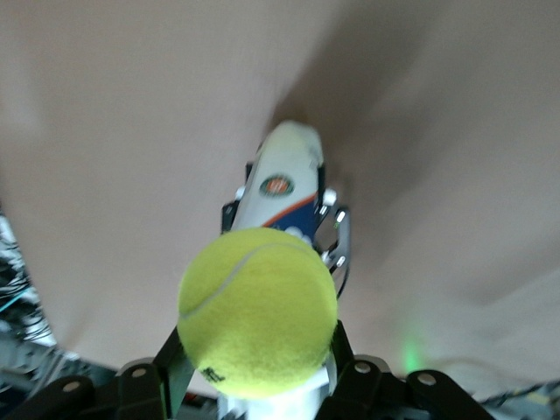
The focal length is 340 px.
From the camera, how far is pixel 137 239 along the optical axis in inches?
24.05

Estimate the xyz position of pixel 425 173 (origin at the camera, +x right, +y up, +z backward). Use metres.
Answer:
(0.175, 0.046, -0.411)

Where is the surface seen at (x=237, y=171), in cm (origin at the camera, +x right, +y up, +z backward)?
(-6.0, 5.3, -45.7)

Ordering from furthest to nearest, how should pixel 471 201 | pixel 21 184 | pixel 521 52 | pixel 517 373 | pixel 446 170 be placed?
pixel 517 373
pixel 21 184
pixel 471 201
pixel 446 170
pixel 521 52

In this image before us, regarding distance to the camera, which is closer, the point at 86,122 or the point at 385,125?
the point at 385,125

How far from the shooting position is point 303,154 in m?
0.317

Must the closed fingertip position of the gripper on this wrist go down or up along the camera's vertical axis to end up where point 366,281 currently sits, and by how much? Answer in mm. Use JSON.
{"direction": "down", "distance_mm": 63}

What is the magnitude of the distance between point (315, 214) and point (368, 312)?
0.456 meters

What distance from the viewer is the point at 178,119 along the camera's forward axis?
411 mm

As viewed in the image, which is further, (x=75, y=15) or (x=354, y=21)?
(x=75, y=15)

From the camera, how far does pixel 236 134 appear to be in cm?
41.3

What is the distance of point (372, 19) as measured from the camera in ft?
0.986

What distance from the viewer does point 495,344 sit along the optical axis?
2.259 ft

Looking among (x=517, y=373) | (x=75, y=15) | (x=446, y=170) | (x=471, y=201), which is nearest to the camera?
(x=75, y=15)

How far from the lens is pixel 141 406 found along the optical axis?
0.090 metres

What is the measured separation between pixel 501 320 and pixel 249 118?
0.587 meters

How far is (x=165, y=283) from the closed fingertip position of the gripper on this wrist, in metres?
0.602

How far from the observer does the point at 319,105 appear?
0.369 m

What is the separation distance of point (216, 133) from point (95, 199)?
27.1 centimetres

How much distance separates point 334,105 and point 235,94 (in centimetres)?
11.0

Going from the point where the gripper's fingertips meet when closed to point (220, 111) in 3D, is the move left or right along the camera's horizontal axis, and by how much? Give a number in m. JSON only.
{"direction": "left", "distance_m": 0.060}

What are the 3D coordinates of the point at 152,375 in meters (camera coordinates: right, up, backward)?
(-0.042, -0.054, -0.110)

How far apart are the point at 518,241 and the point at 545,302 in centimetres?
17.9

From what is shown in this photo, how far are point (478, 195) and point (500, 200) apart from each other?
0.030 metres

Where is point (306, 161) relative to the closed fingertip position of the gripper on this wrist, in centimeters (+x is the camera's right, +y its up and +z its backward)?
(3.3, 10.6, -14.9)

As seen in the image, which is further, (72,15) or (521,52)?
(72,15)

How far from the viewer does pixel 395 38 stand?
0.309m
